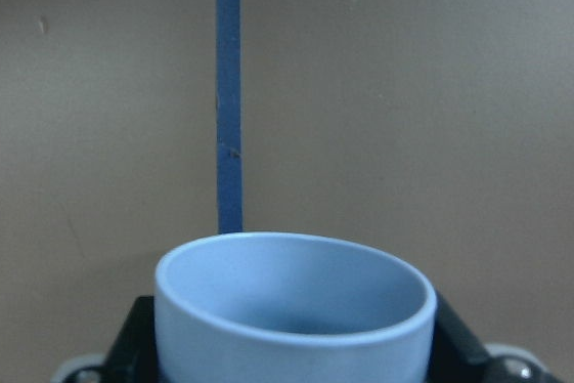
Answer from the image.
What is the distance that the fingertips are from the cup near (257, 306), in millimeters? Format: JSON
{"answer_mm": 9}
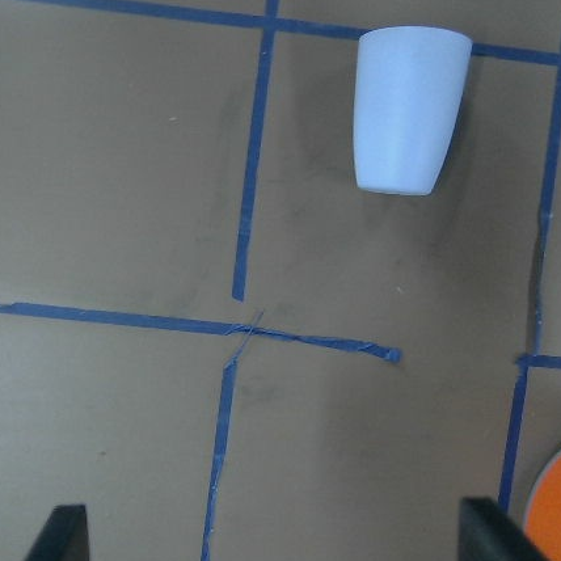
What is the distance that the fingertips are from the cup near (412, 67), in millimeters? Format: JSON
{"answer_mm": 351}
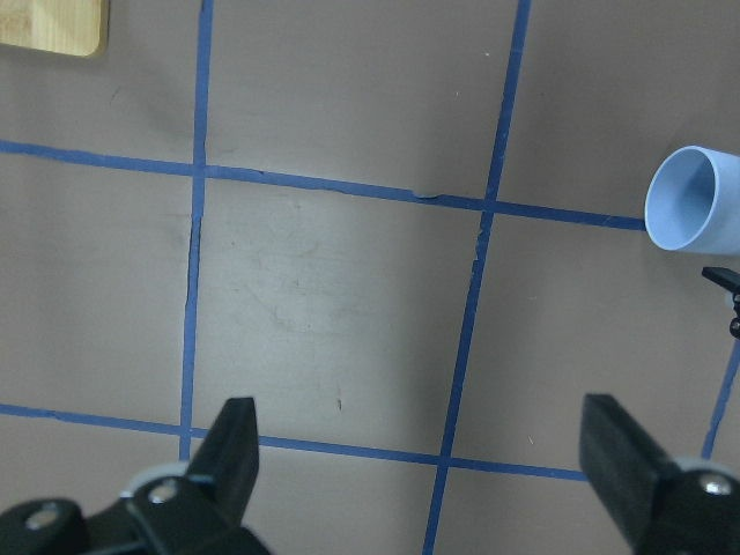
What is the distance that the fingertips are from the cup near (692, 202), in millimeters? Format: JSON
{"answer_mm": 366}
